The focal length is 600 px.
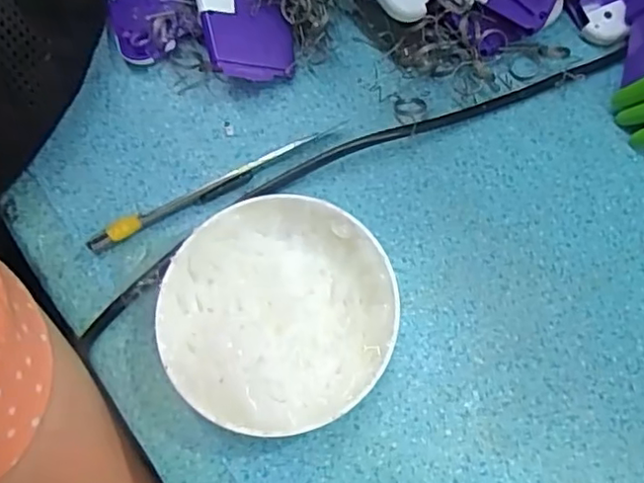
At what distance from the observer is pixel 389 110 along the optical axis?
1.087 ft

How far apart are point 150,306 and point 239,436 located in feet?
0.252

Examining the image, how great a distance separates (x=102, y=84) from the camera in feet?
1.182

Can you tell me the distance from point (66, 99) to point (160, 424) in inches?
6.65

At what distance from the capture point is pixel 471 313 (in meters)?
0.288

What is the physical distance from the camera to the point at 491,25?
0.320 meters

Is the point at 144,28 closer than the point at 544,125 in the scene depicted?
No

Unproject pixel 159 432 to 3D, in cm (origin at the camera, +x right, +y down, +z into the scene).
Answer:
(-7.5, 8.8, 28.9)

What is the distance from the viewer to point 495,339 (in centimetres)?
28.3

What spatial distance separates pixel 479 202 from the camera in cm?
30.7

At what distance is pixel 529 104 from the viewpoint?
324 mm

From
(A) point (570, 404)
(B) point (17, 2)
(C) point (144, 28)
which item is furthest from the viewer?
(C) point (144, 28)

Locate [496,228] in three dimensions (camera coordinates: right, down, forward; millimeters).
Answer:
(89, -7, 300)

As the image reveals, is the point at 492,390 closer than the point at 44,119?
Yes

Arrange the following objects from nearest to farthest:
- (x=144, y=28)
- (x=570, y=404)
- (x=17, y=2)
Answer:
(x=570, y=404) < (x=17, y=2) < (x=144, y=28)

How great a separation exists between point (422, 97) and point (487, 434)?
18.0 cm

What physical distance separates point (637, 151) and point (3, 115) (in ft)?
1.066

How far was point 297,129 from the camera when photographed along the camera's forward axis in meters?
0.336

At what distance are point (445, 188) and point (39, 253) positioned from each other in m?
0.216

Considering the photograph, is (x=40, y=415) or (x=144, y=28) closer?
(x=40, y=415)

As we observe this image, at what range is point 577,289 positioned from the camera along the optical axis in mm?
286

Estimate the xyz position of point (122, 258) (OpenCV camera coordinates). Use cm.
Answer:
(-10.1, 0.8, 31.7)

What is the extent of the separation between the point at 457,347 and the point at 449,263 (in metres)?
0.042
